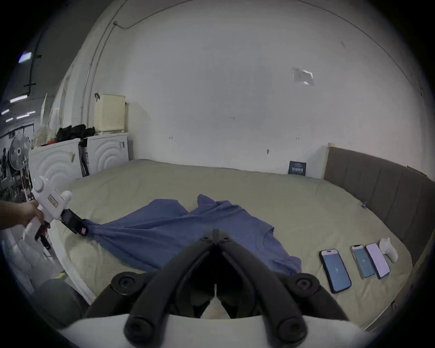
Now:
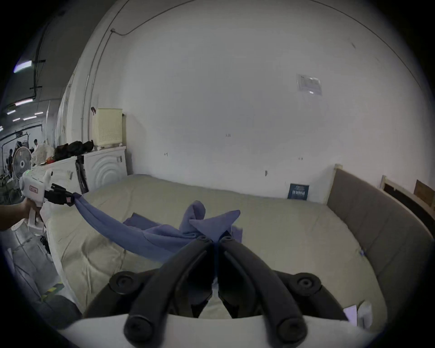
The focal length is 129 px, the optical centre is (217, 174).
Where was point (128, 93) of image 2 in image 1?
[131, 82]
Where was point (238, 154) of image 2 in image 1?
[242, 135]
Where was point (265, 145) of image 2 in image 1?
[266, 127]
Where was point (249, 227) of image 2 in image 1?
[262, 189]
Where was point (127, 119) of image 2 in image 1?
[130, 106]
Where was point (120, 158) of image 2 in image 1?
[122, 143]
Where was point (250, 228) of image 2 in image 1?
[262, 190]
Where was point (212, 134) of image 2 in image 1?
[217, 116]
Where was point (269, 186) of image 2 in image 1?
[270, 164]
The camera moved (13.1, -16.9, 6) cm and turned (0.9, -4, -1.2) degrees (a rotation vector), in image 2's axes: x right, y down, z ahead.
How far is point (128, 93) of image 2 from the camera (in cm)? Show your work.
Same point in image 1: (131, 82)
Lens distortion: too large to triangulate
Depth by eye ≈ 122.0 cm
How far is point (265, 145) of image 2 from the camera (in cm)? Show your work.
Same point in image 1: (266, 127)
Lens distortion: too large to triangulate
Depth by eye ≈ 95.2 cm
